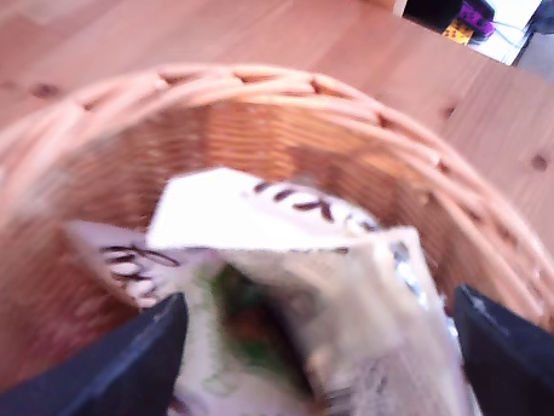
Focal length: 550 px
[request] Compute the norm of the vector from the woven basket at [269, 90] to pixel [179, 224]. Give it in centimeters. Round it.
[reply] ~5 centimeters
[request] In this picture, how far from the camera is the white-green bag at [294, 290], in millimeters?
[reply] It's roughly 161 millimeters from the lens.
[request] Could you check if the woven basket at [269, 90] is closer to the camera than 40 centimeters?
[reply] Yep.
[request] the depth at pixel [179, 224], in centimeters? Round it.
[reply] Maybe 17 centimeters.
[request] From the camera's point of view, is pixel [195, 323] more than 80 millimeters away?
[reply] Yep.
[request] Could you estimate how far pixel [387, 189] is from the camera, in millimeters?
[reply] About 191 millimeters from the camera.
